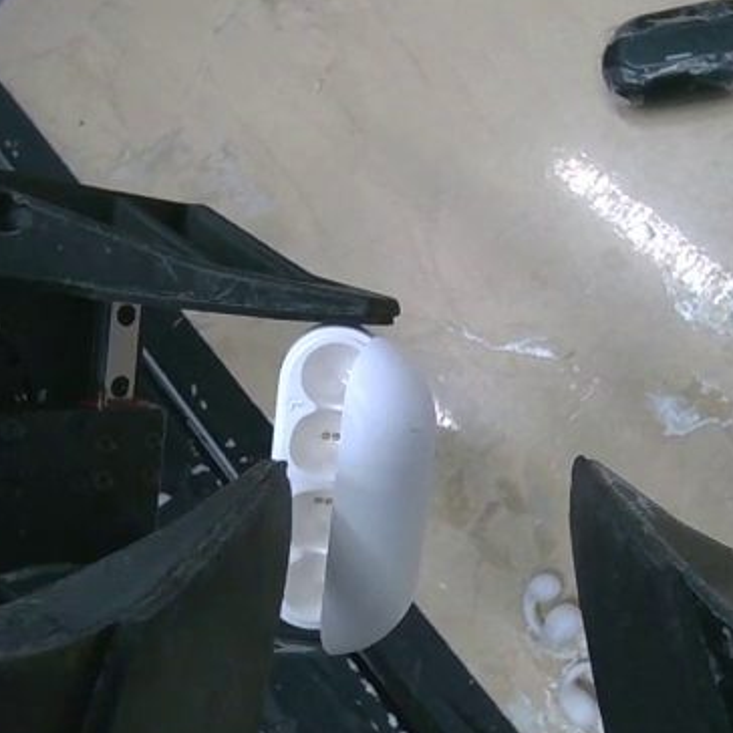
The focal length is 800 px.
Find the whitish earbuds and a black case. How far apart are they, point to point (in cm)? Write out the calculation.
Whitish earbuds: at (550, 613), depth ~ 32.0 cm
Black case: at (685, 51), depth ~ 32.0 cm
Offset in the image plane ~ 23.4 cm
Depth offset = 32.0 - 32.0 = 0.0 cm
Distance = sqrt(offset in the image plane**2 + depth offset**2) = sqrt(23.4**2 + 0.0**2) = 23.4 cm
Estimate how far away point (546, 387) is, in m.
0.348
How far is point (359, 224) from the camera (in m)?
0.403
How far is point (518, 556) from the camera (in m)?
0.341
